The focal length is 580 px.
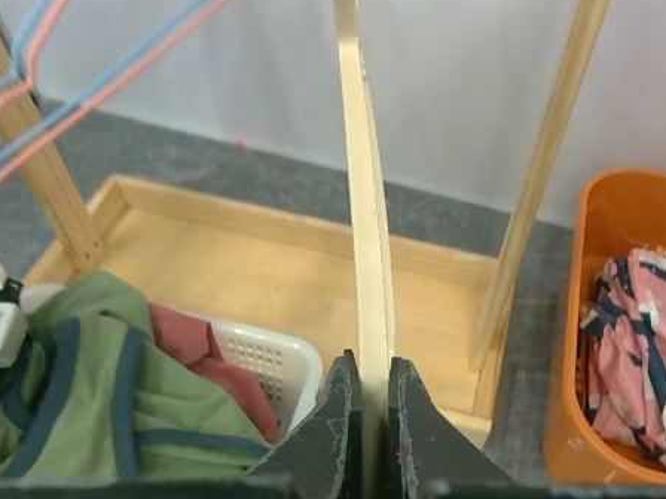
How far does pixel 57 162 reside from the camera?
27.26 inches

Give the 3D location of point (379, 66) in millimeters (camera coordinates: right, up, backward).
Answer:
(63, 241, -778)

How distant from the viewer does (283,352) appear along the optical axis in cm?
59.7

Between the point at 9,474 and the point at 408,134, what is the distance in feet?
2.037

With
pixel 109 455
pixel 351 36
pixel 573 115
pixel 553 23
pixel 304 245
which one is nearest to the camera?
pixel 351 36

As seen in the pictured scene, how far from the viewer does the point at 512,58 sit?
699 mm

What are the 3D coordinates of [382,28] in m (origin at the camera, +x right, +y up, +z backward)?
(0.063, 0.275, -0.739)

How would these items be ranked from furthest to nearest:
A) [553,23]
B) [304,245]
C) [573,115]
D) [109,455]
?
1. [304,245]
2. [573,115]
3. [553,23]
4. [109,455]

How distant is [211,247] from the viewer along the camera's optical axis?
812 mm

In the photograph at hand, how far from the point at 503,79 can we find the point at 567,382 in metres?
0.407

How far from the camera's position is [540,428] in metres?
0.624

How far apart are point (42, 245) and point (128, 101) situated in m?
0.307

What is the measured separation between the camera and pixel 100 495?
3.5 cm

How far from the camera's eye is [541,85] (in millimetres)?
706

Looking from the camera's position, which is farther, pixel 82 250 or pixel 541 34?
pixel 82 250

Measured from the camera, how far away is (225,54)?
866mm

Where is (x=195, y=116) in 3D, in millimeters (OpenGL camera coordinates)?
(-221, 214, -979)

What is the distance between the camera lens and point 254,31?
32.22 inches

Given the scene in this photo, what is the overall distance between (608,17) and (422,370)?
0.447 m

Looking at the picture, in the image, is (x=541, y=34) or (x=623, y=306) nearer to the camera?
(x=623, y=306)

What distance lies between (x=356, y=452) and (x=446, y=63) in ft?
2.354

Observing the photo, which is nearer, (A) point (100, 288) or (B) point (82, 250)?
(A) point (100, 288)

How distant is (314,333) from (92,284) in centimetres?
25.5
